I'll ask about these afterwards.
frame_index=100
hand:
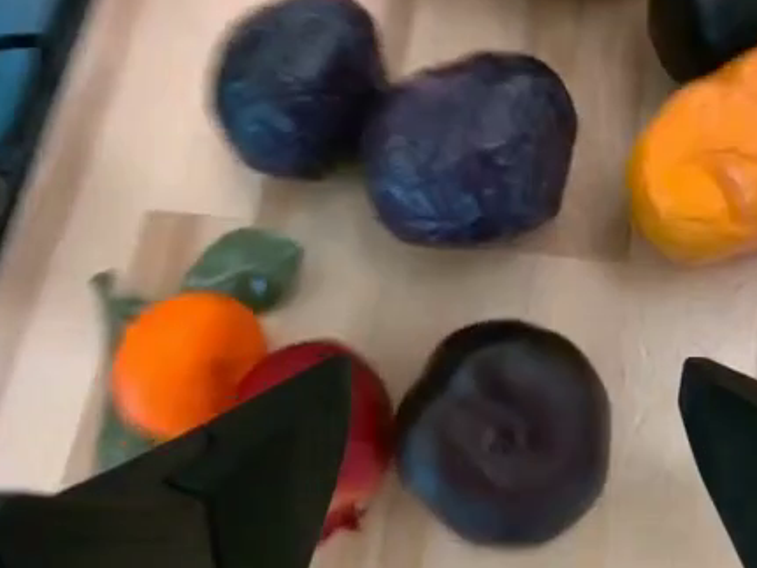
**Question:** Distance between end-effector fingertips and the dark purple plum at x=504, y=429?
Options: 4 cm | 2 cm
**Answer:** 2 cm

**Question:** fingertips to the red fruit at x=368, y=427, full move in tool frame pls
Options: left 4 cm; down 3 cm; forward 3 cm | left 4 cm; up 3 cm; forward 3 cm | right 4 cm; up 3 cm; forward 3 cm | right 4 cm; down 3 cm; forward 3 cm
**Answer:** left 4 cm; down 3 cm; forward 3 cm

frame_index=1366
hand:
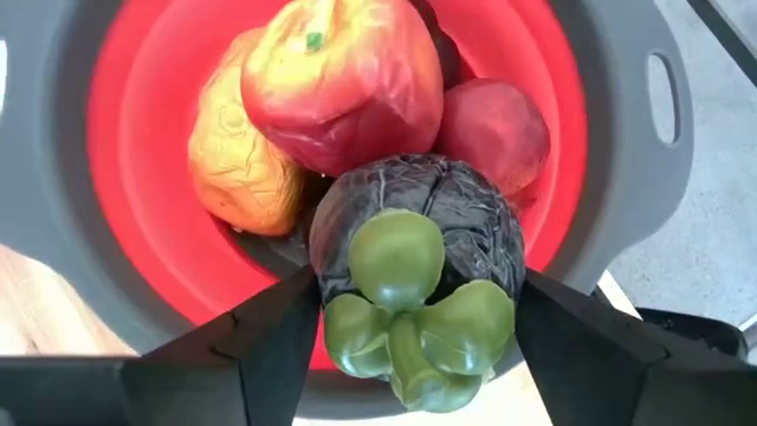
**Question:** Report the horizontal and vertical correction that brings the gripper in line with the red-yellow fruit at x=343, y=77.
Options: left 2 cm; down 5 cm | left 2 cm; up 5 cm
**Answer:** left 2 cm; up 5 cm

